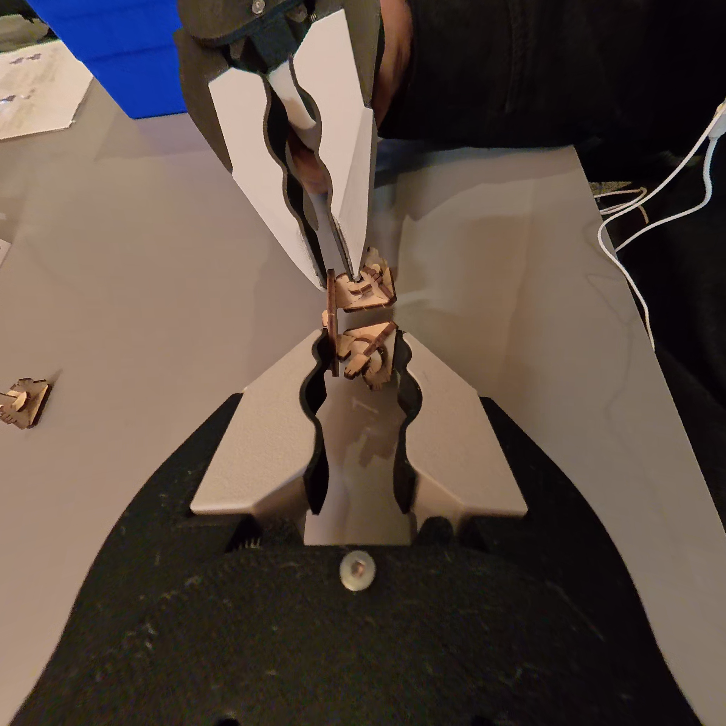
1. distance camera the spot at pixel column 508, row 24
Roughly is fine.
Roughly 18 centimetres from the viewpoint.
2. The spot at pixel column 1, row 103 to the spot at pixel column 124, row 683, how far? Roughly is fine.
I get 63 centimetres.
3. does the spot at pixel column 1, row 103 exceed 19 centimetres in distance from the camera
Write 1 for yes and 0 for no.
1
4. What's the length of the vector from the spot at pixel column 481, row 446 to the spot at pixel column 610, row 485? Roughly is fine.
Around 12 centimetres.
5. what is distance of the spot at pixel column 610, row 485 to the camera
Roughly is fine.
14 centimetres.
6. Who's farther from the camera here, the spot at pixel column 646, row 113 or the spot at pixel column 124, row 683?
It would be the spot at pixel column 646, row 113.
